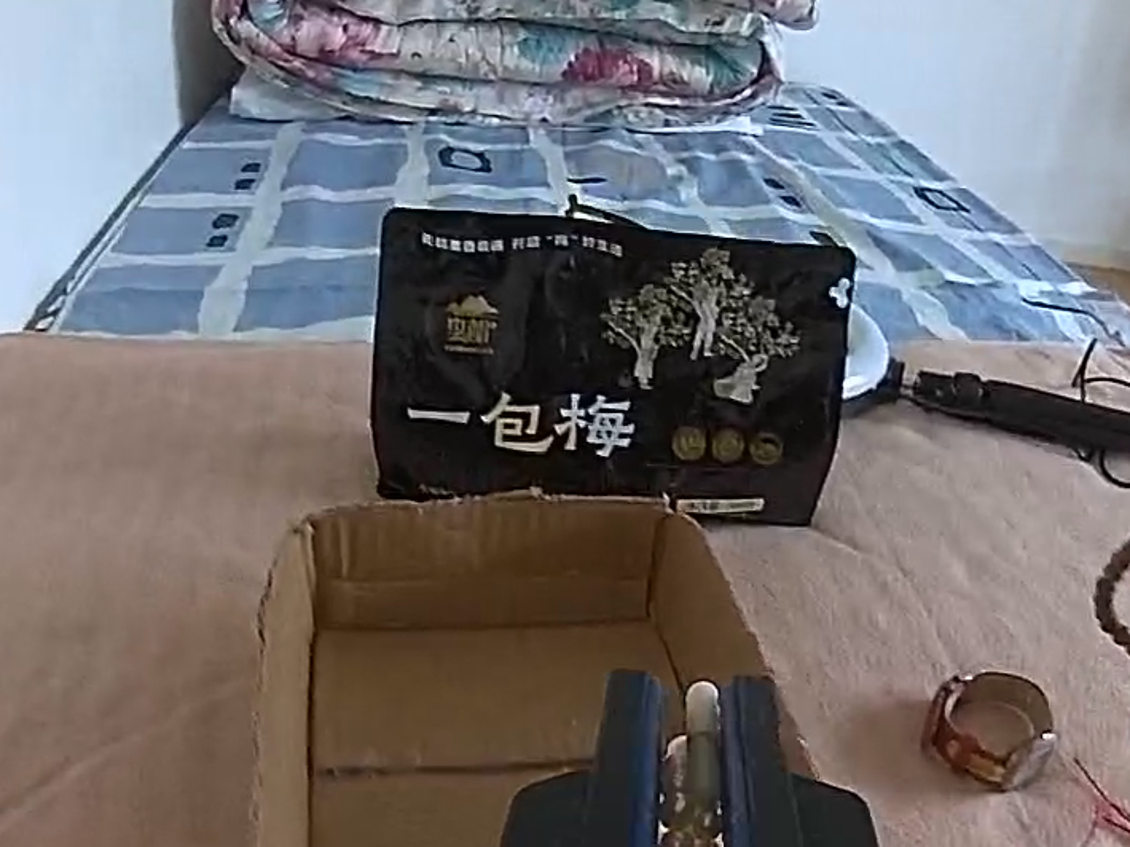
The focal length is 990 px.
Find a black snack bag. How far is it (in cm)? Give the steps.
Position in the image: (568, 356)
Endpoints: (373, 348), (842, 380)
Size in the image = √((842 - 373)² + (380 - 348)²) = 470 px
True size ≈ 23.4 cm
Depth = focal length × true size / size in the image = 990 × 23.4 / 470 = 49.3 cm
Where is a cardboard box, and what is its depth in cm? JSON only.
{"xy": [443, 651], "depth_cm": 40.8}
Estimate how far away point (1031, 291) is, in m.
0.95
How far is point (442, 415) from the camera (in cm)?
46.8
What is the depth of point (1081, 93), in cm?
183.4
